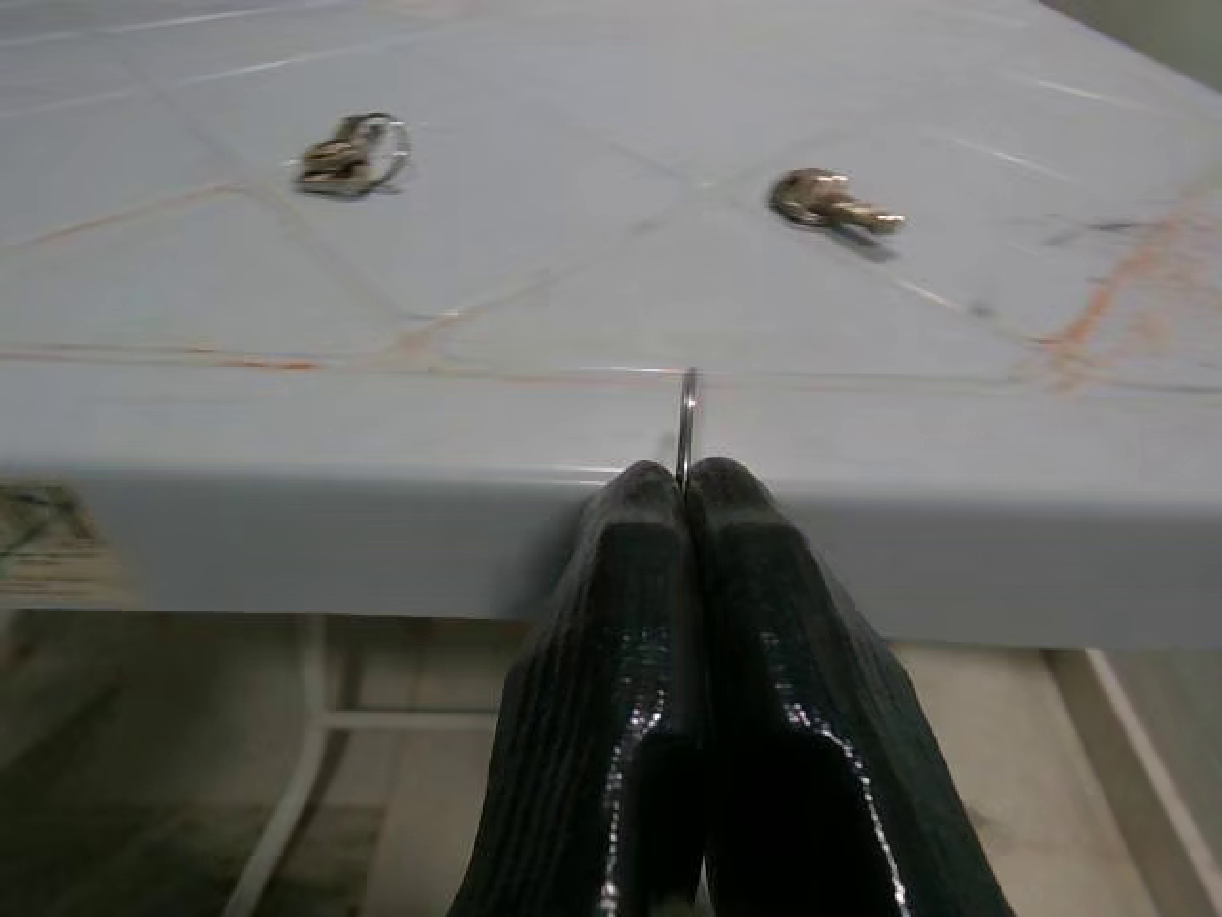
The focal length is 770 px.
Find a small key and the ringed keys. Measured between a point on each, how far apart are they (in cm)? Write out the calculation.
Small key: pixel (835, 201), depth: about 20.7 cm
Ringed keys: pixel (348, 157), depth: about 21.0 cm
Offset across the image: about 13.4 cm
Depth offset = 21.0 - 20.7 = 0.3 cm
Total distance = sqrt(offset across the image^2 + depth offset^2) = sqrt(13.4^2 + 0.3^2) = 13.4 cm
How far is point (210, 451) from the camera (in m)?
0.12
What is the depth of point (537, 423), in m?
0.13
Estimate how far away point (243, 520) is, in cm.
12.2
